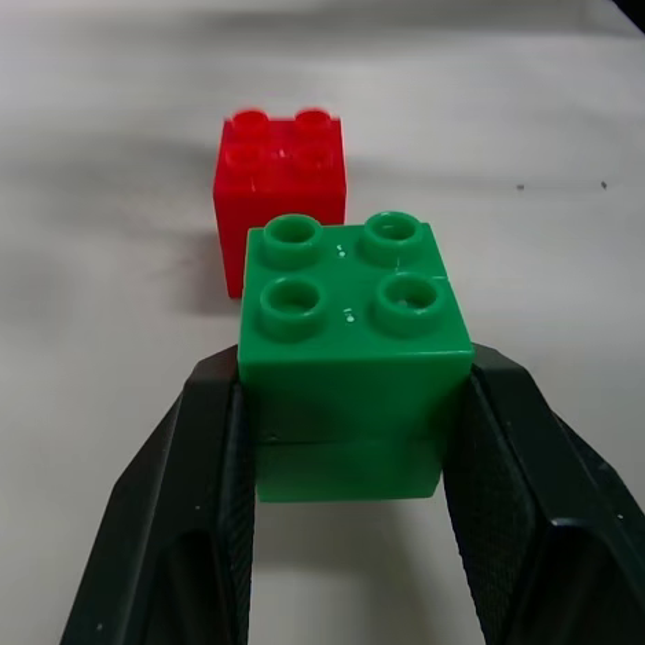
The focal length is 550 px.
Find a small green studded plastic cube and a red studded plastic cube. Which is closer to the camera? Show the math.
Small green studded plastic cube: pixel (355, 350), depth ≈ 7.4 cm
Red studded plastic cube: pixel (279, 165), depth ≈ 12.5 cm
Compare the depths: 7.4 < 12.5
Answer: small green studded plastic cube
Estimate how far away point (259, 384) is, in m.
0.077
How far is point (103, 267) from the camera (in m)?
0.153
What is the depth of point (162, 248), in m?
0.158
